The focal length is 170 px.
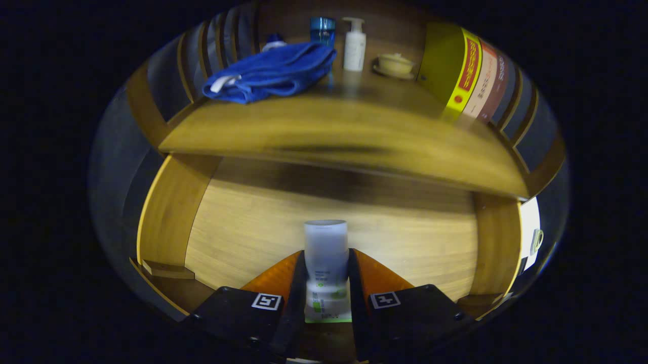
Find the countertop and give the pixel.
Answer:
[324,131]

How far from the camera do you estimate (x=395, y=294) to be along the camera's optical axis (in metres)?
0.062

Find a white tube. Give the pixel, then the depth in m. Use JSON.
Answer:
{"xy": [327, 247], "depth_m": 0.112}

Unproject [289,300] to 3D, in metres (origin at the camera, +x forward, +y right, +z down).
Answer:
(0.067, -0.020, 0.068)

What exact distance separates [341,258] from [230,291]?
8.2 centimetres

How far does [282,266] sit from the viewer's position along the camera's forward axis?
108 millimetres

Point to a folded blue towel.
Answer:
[273,74]

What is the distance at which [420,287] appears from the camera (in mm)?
64

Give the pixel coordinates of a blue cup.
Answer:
(322, 30)

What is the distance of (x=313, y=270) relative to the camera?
0.109 meters

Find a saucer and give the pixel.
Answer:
(393,74)

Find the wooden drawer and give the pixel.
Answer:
[232, 228]

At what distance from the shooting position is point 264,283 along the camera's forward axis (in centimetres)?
8.1

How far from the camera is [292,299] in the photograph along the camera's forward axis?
69 mm

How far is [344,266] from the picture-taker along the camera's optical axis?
0.112m

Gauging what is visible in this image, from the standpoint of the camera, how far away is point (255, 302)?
5.5cm

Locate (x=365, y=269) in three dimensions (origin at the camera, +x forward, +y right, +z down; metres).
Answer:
(0.102, 0.027, 0.065)
